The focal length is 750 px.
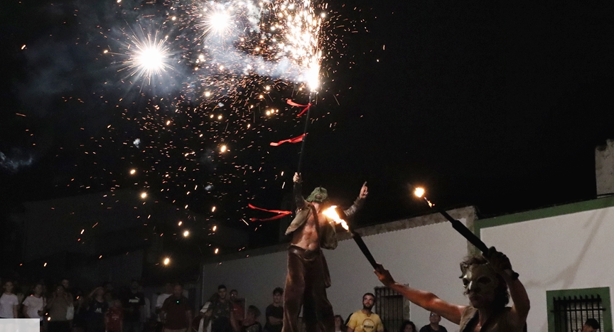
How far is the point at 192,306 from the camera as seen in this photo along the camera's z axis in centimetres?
2253

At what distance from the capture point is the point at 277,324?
13.8 meters

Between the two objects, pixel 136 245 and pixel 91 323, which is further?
pixel 136 245

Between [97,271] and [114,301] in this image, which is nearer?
[114,301]

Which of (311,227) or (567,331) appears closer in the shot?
(311,227)

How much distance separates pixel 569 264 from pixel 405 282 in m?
4.14

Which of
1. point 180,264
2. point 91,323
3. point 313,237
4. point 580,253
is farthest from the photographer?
point 180,264

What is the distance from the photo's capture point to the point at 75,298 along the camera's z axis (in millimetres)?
14414

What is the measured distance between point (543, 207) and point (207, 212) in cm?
1672

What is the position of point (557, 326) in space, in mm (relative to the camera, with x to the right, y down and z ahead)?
(3934, 2524, 11699)

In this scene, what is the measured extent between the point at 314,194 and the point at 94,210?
69.3 ft

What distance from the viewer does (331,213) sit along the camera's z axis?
6.42 metres

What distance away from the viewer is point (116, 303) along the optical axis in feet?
47.2

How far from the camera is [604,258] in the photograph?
11.1 meters

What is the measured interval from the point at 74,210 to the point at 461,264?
84.8 ft

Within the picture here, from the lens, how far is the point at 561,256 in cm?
1173

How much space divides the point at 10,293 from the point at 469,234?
37.0 feet

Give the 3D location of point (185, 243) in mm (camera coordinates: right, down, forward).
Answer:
(-4037, 2568, 25140)

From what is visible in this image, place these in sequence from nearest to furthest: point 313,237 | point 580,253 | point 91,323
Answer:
point 313,237, point 580,253, point 91,323

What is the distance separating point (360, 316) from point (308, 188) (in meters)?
9.02

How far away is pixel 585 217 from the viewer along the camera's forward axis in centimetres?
1145

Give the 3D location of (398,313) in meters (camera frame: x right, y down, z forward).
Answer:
(1.82, 2.93, 14.96)

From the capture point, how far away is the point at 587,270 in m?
11.3
